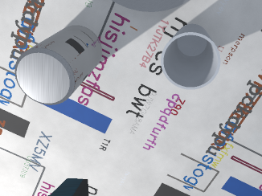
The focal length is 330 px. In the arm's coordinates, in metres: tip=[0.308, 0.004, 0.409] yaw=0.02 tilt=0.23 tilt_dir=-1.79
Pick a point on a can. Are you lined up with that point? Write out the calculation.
Can: at (58, 64)
Going straight down, the gripper lands at: (198, 35)
Error right in the image ~ -0.146 m
Error up in the image ~ -0.007 m
Image right, in the arm's axes = (cos(yaw), sin(yaw)) = (cos(0.02), sin(0.02)) = (1.000, 0.020)
Image up, in the arm's axes = (-sin(yaw), cos(yaw)) = (-0.020, 1.000)
Move = error right * image right + error up * image up = -0.146 * (1.000, 0.020) + (-0.007) * (-0.020, 1.000) = (-0.146, -0.010) m
Goal = tip + move = (0.308, 0.004) + (-0.146, -0.010) = (0.162, -0.006) m
Length of the move = sqrt((-0.146)**2 + (-0.010)**2) = 0.146 m
Lined up (within 0.02 m)? 0.146 >= 0.02, so no
